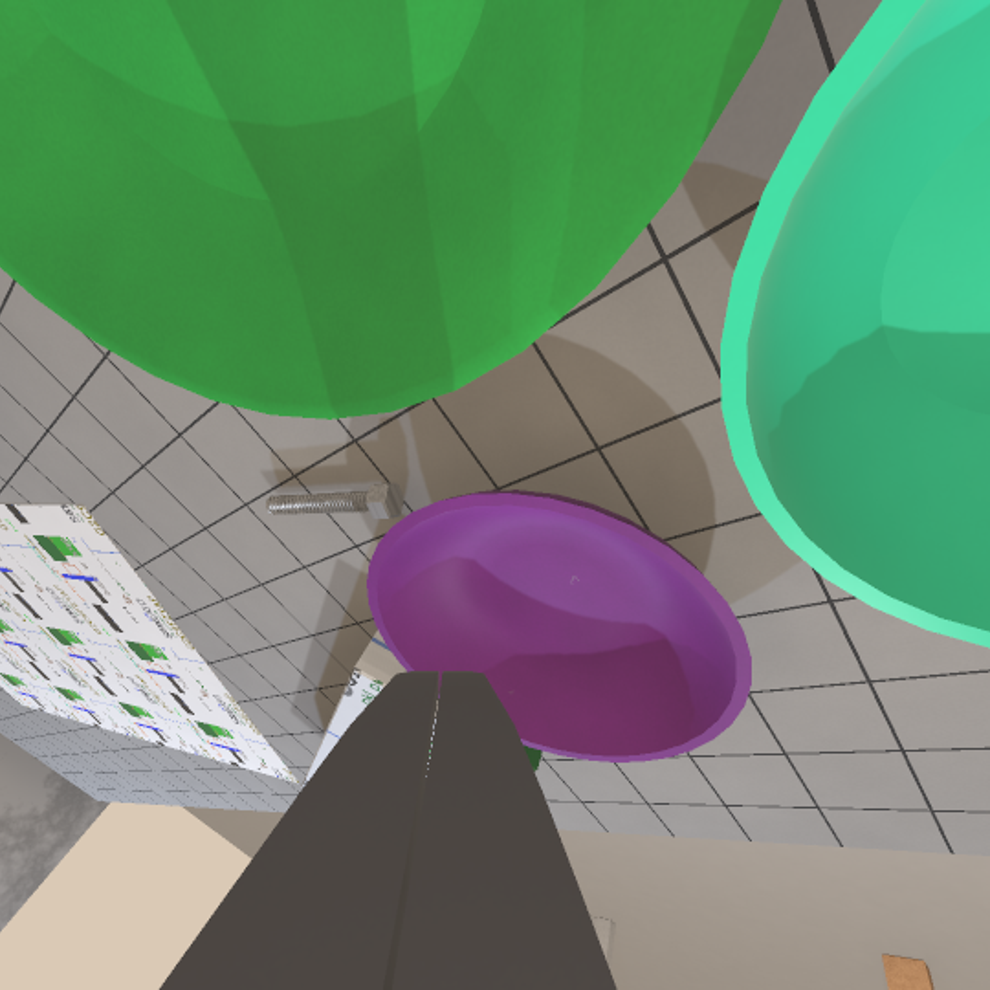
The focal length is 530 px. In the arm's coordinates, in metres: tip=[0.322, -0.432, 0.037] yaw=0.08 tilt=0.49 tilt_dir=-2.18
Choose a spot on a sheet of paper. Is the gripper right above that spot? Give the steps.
Sheet of paper: pixel (54, 618)
Where the gripper would land: (509, 532)
Offset right in the picture ≈ -0.266 m
Offset up in the picture ≈ -0.139 m
Picture right, in the arm's axes = (cos(yaw), sin(yaw)) = (cos(0.08), sin(0.08)) = (0.997, 0.080)
Picture up, in the arm's axes = (-sin(yaw), cos(yaw)) = (-0.080, 0.997)
Move = offset right × picture right + offset up × picture up = -0.266 × (0.997, 0.080) + (-0.139) × (-0.080, 0.997) = (-0.254, -0.160) m
Goal = tip + move = (0.322, -0.432) + (-0.254, -0.160) = (0.068, -0.592) m
Distance to move = √((-0.254)² + (-0.160)²) = 0.300 m
Lined up (within 0.02 m)? 0.300 ≥ 0.02, so no
